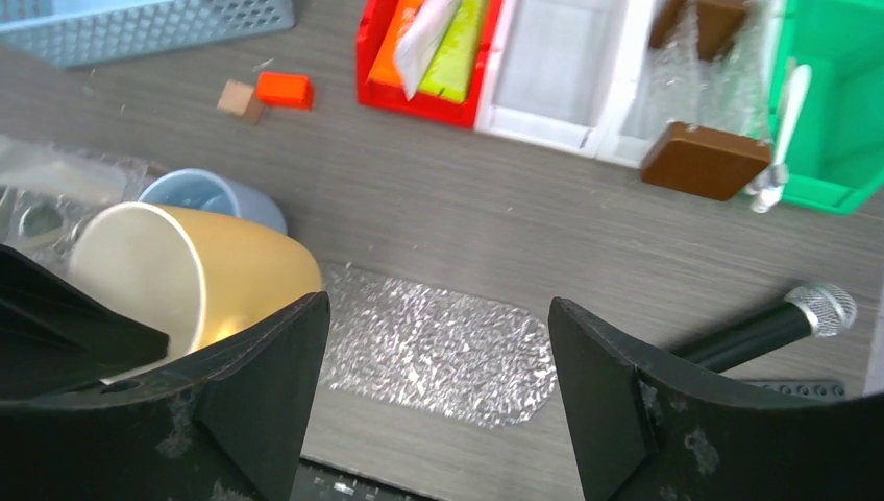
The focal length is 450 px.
1. which way to nudge the arm for the brown block, left or right
A: left
B: right
B
2. If we only count the gripper's forward direction, how far is the red bin at pixel 368,63 from the fingertips?
A: 32.6 cm
B: 15.3 cm
A
3. how much further does the gripper need to advance to be level with the toothpaste tubes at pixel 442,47
A: 117.5 cm
B: 64.2 cm
C: 35.0 cm
C
4. how far the light blue mug from gripper fingers
A: 32.9 cm
B: 19.2 cm
A
5. In which direction and by how much should the end effector translate sideways to align with the red bin at pixel 368,63?
A: left 7.0 cm
B: right 7.0 cm
A
6. Tell me how far into the scene the brown block sits, measured from the camera.
A: 51.3 cm
B: 34.2 cm
C: 76.9 cm
B
7. Side of the white bin at pixel 553,73 with respect to the end effector: left or right?
A: left
B: right
B
8. Estimate depth: the white bin at pixel 553,73.
A: 20.6 cm
B: 47.3 cm
C: 31.2 cm
D: 13.6 cm
B
